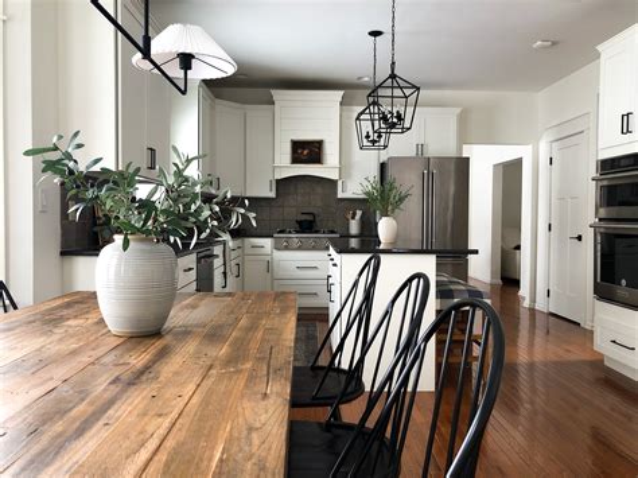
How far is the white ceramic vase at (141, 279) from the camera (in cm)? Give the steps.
Opposite edges: (136, 235), (136, 336)
Actual span ≈ 27.7 cm
Apparent span = 336 - 235 = 101 px
Focal length ≈ 490 px
Distance from the camera = focal length · actual span / apparent span = 490 · 27.7 / 101 = 134.4 cm
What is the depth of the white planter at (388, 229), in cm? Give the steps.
Opposite edges: (387, 216), (387, 245)
Actual span ≈ 21.4 cm
Apparent span = 245 - 216 = 29 px
Distance from the camera = focal length · actual span / apparent span = 490 · 21.4 / 29 = 361.6 cm
